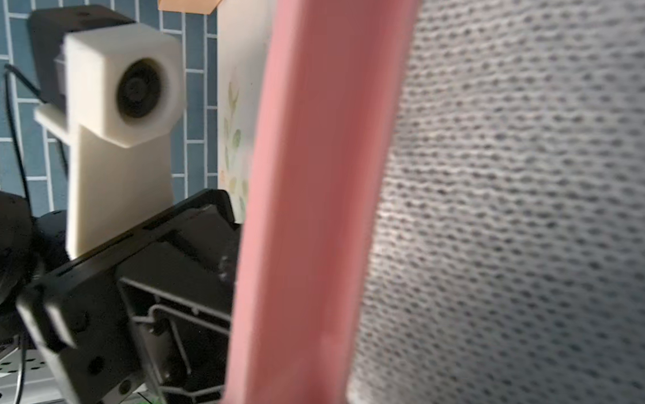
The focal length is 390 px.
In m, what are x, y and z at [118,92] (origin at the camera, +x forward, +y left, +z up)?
(0.113, 0.064, 0.032)

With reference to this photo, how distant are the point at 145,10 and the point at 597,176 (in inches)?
29.30

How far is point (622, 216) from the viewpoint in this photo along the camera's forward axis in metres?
0.073

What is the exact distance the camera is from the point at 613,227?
7.4cm

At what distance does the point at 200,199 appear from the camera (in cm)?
18.5

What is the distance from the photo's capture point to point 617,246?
75mm

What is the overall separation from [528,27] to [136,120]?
10.6 centimetres

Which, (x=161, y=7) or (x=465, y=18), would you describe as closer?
(x=465, y=18)

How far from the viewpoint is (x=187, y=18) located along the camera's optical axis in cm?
68.1

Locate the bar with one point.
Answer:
(329, 150)

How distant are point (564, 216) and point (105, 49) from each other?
0.385 ft

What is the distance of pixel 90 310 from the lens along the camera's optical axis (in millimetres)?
127

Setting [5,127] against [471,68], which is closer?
[471,68]

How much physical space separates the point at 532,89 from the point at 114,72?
0.342 ft

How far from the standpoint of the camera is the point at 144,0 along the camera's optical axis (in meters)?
0.642

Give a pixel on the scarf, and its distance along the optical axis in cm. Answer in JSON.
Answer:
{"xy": [598, 150], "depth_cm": 7.2}

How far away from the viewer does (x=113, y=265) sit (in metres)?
0.132

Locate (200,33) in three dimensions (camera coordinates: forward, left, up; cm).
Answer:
(69.7, 23.0, 29.2)

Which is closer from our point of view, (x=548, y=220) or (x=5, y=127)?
(x=548, y=220)
